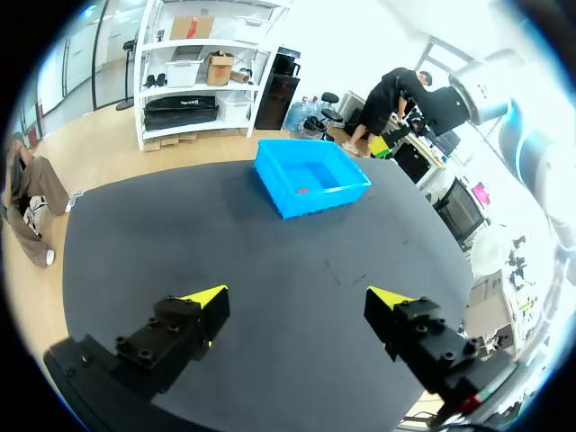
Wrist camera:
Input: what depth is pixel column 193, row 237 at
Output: 27.0 centimetres
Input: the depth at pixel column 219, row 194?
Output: 33.7 centimetres
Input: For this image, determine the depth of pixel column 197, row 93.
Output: 134.4 centimetres
